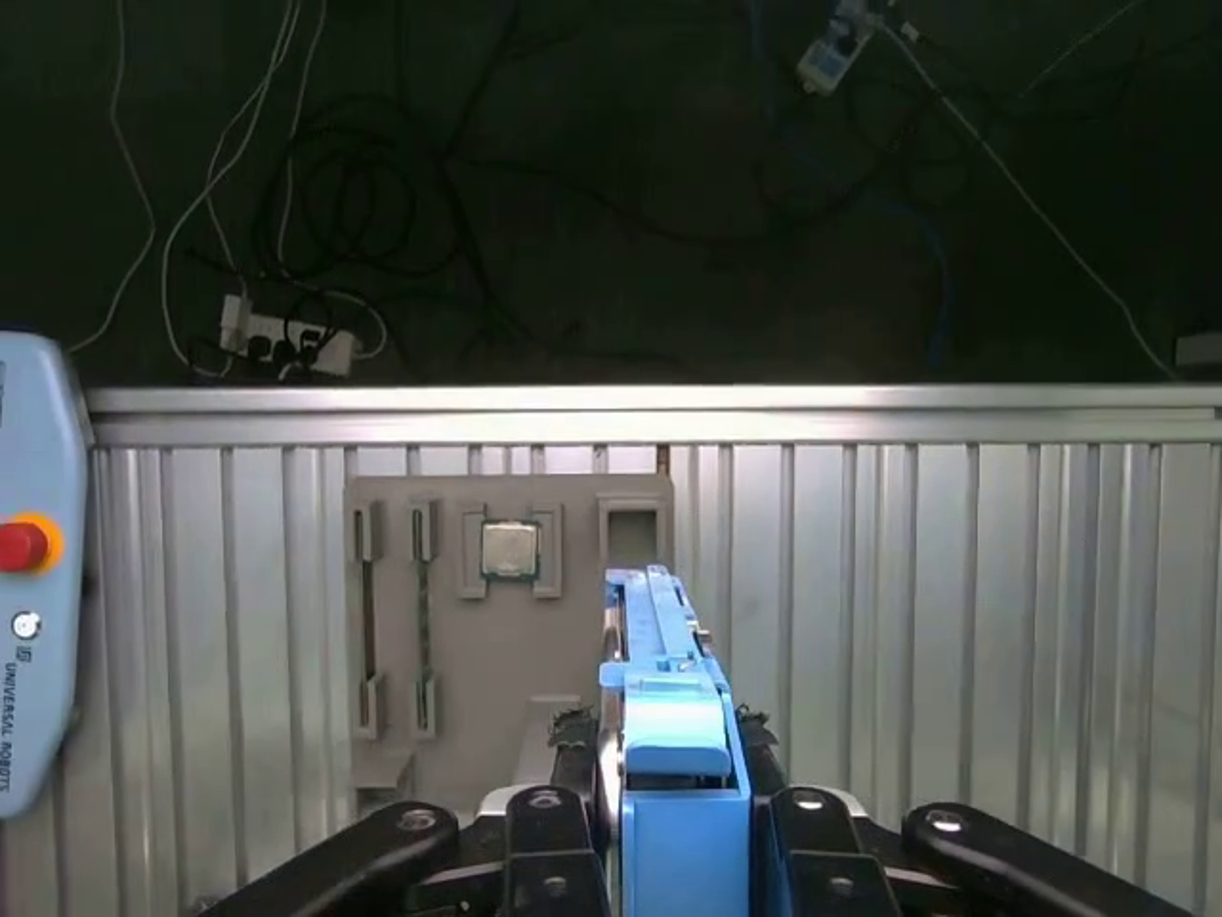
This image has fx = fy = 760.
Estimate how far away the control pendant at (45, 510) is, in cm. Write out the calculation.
Physical size ≈ 26.9 cm
Opposite edges: (45, 339), (45, 778)
Size in the image = 778 − 339 = 439 px
Distance from the camera = focal length × physical size ÷ size in the image = 760 × 26.9 ÷ 439 = 46.6 cm
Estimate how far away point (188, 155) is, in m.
1.29
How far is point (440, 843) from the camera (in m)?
0.10
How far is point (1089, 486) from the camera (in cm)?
48.5
